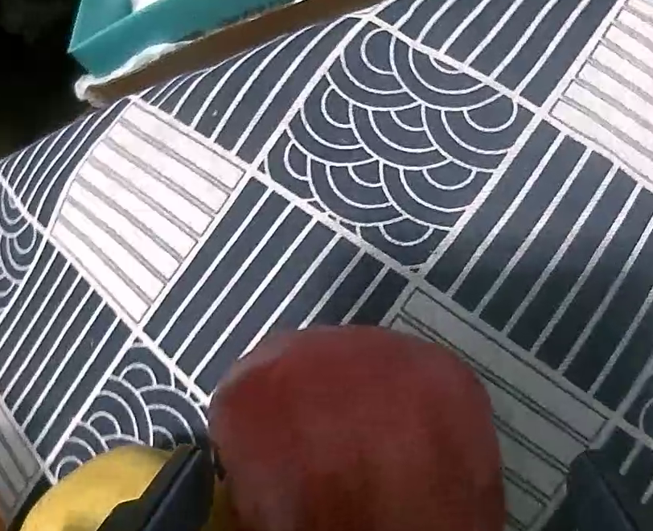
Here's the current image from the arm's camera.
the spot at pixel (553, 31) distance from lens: 6.1 inches
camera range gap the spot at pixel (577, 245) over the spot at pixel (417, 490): 2.4 inches
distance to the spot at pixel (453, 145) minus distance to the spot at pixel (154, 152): -1.2 inches
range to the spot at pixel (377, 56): 6.7 inches
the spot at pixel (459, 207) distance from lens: 6.1 inches
